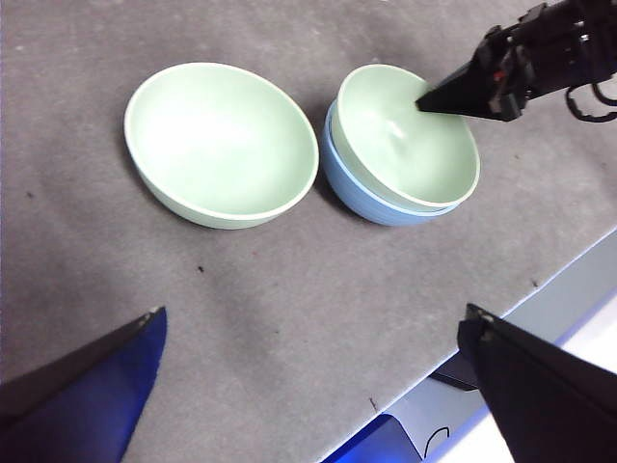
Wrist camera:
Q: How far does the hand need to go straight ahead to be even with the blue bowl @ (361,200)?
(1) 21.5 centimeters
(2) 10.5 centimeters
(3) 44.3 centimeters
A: 1
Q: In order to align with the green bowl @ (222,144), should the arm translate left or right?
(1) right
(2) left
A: 2
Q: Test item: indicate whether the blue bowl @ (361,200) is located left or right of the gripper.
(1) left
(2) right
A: 2
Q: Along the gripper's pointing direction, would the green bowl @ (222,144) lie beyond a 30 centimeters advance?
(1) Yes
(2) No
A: 2
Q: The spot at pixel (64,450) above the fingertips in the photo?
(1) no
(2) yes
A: 1
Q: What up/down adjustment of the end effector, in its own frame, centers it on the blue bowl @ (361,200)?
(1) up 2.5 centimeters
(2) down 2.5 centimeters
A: 2
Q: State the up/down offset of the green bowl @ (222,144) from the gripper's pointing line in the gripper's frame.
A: Up 1.2 centimeters.
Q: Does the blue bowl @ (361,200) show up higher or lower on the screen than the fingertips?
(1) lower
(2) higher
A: 2
